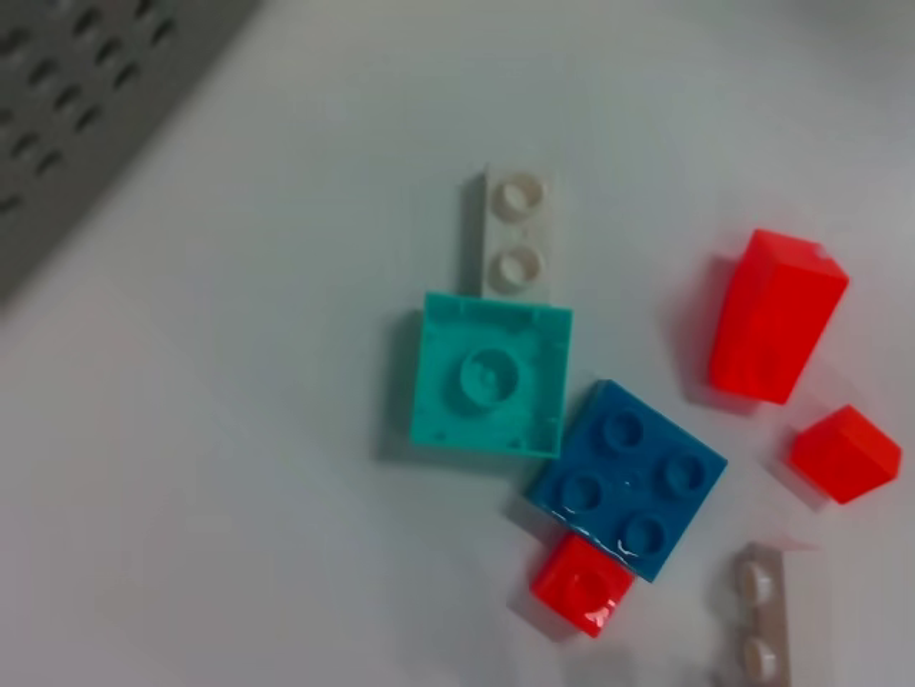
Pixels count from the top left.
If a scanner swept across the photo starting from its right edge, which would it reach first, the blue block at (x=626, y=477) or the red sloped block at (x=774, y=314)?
the red sloped block
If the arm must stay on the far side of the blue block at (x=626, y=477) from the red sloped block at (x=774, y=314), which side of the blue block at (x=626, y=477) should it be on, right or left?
left
